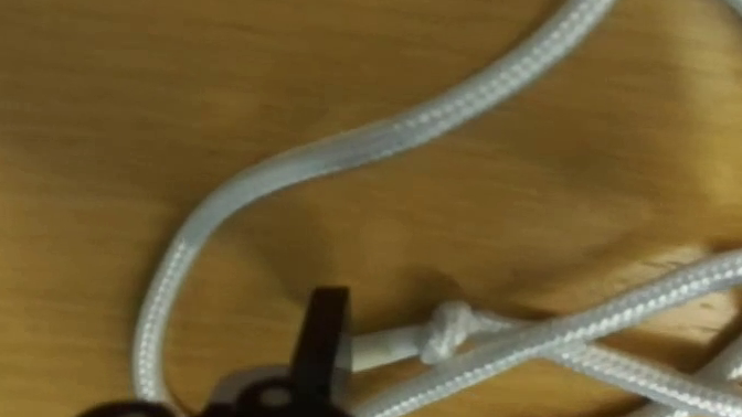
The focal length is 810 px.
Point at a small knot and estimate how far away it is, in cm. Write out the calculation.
Location: (454, 322)
Endpoints: (421, 358), (468, 305)
Size in pixels = √((468 − 421)² + (358 − 305)²) = 71 px
Actual size ≈ 1.5 cm
Distance from the camera = focal length × actual size / size in pixels = 810 × 1.5 / 71 = 17.1 cm
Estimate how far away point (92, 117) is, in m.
0.159
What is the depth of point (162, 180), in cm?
16.4
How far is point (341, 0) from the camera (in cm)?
14.8
